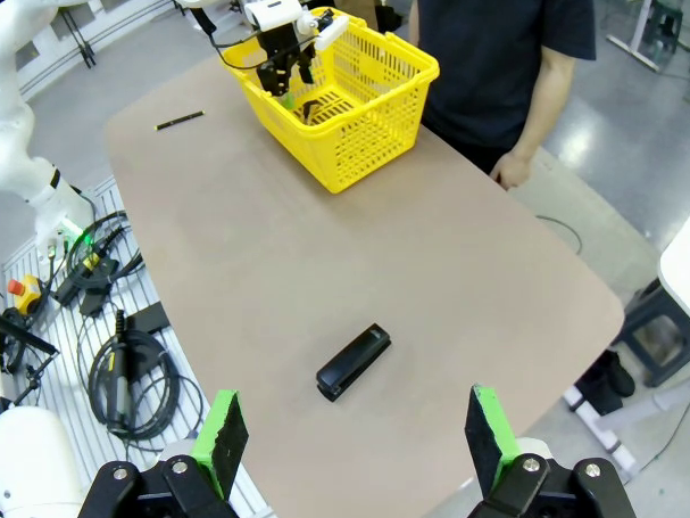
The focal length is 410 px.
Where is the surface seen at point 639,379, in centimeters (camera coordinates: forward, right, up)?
(125.6, 113.0, -45.4)

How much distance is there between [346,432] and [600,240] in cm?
161.3

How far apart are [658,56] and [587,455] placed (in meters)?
3.004

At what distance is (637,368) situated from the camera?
1278 millimetres

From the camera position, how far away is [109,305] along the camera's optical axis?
847mm

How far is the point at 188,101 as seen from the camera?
95.9 cm

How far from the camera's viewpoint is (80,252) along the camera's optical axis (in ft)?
2.993

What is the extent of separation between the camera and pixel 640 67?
2.237 metres

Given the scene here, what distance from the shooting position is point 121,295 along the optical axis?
0.857 m

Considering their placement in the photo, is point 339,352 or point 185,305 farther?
point 185,305

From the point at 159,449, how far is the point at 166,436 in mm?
28

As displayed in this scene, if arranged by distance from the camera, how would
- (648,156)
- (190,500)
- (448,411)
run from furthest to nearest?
1. (648,156)
2. (448,411)
3. (190,500)

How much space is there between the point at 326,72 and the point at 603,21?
3.225 m

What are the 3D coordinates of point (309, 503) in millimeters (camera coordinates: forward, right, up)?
(474, -47, -318)

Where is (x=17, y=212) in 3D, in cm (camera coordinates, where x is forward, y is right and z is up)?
(221.7, -226.9, 34.3)

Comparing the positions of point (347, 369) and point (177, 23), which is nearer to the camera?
point (347, 369)

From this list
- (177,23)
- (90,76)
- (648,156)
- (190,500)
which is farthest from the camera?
(177,23)

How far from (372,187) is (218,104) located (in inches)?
18.87

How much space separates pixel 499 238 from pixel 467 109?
36.6 cm

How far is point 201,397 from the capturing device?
714 mm

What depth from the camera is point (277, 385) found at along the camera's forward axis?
56.5 cm

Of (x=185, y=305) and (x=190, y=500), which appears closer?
(x=190, y=500)

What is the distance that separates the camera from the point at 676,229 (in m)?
1.585
